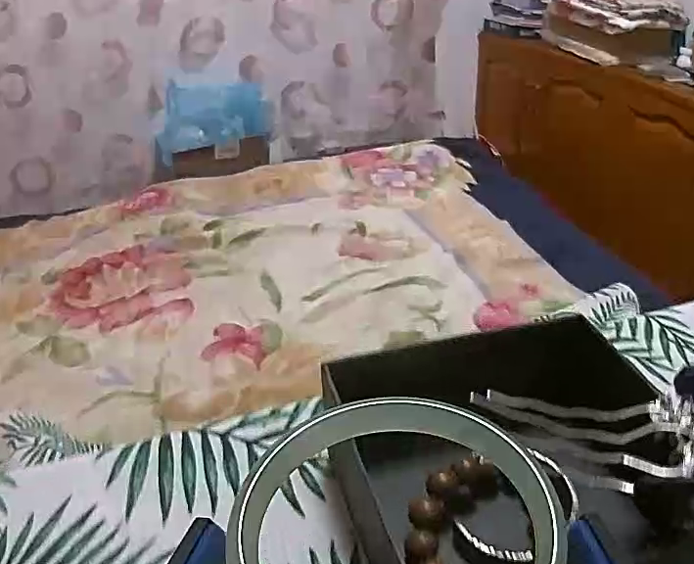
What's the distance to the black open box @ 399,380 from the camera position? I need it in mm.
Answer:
256 millimetres
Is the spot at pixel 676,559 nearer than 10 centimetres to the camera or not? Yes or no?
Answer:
no
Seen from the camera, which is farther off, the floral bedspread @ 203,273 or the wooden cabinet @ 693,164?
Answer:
the wooden cabinet
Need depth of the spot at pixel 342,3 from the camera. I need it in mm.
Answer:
1888 millimetres
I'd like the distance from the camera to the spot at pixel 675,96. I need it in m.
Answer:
1.324 metres
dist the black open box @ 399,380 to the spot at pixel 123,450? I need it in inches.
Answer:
5.6 inches
